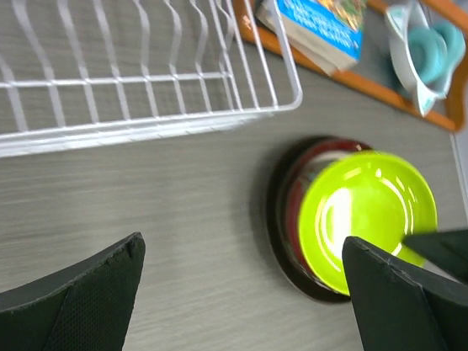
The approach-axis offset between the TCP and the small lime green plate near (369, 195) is 15.1 centimeters.
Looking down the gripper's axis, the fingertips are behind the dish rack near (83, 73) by 23.8 centimeters.
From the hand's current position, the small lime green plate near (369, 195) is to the right.
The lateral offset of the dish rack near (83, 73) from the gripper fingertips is 17.0 centimeters left.
